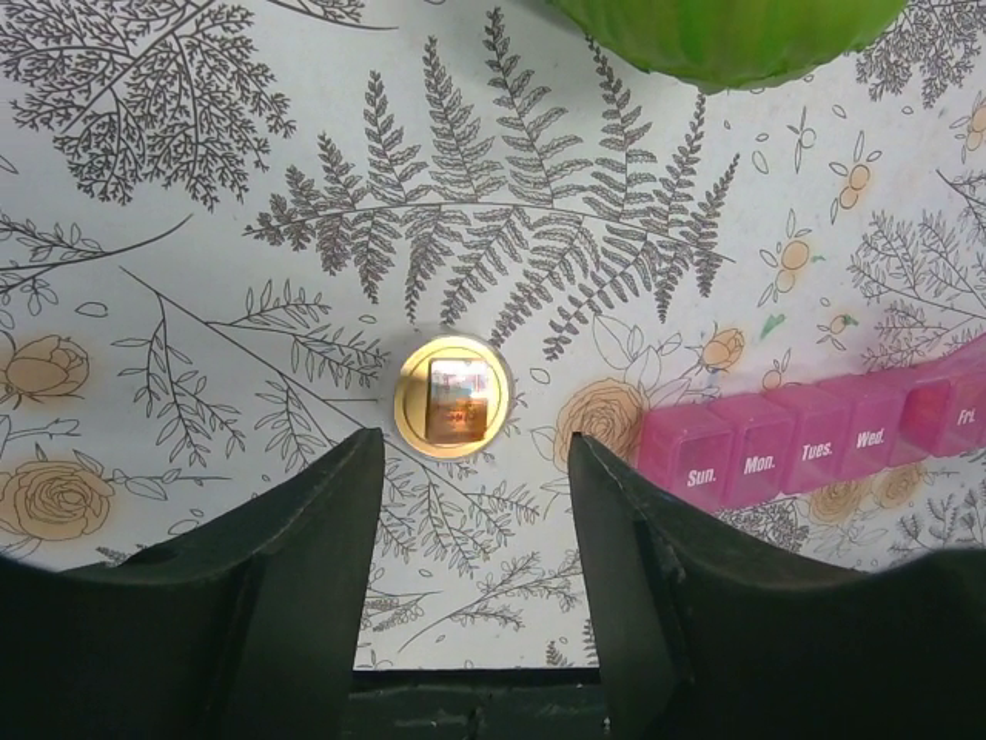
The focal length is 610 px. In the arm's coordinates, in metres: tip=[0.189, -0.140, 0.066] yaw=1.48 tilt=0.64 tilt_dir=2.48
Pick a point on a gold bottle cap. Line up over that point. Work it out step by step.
Gold bottle cap: pixel (453, 396)
Going straight down, the gripper lands at: (432, 399)
Error right in the image ≈ 0.006 m
Error up in the image ≈ 0.000 m
Image right, in the arm's axes = (cos(yaw), sin(yaw)) = (cos(1.48), sin(1.48)) = (0.091, 0.996)
Image up, in the arm's axes = (-sin(yaw), cos(yaw)) = (-0.996, 0.091)
Move = error right * image right + error up * image up = 0.006 * (0.091, 0.996) + 0.000 * (-0.996, 0.091) = (0.001, 0.006) m
New position = tip + move = (0.189, -0.140) + (0.001, 0.006) = (0.190, -0.134) m
Distance to move = sqrt(0.001^2 + 0.006^2) = 0.006 m
Lined up to begin with (within 0.02 m)? 0.006 < 0.02, so yes
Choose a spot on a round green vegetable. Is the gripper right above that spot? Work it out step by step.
Round green vegetable: pixel (717, 45)
Going straight down, the gripper lands at: (432, 399)
Error right in the image ≈ 0.041 m
Error up in the image ≈ 0.088 m
Image right, in the arm's axes = (cos(yaw), sin(yaw)) = (cos(1.48), sin(1.48)) = (0.091, 0.996)
Image up, in the arm's axes = (-sin(yaw), cos(yaw)) = (-0.996, 0.091)
Move = error right * image right + error up * image up = 0.041 * (0.091, 0.996) + 0.088 * (-0.996, 0.091) = (-0.084, 0.049) m
New position = tip + move = (0.189, -0.140) + (-0.084, 0.049) = (0.105, -0.091) m
Distance to move = sqrt((-0.084)^2 + 0.049^2) = 0.097 m
Lined up (within 0.02 m)? 0.097 >= 0.02, so no
